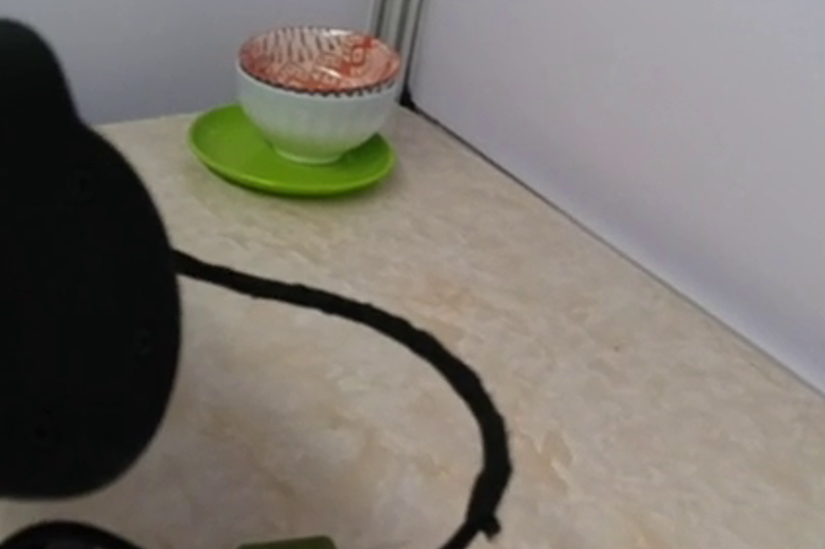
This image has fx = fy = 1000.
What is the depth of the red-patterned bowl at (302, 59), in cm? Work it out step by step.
Real size ≈ 11.7 cm
Opposite edges: (239, 56), (398, 64)
Apparent size = √((398 − 239)² + (64 − 56)²) = 159 px
Distance from the camera = focal length × real size ÷ apparent size = 1000 × 11.7 ÷ 159 = 73.6 cm
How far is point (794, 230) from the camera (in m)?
0.65
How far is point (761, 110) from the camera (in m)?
0.65
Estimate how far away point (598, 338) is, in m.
0.62
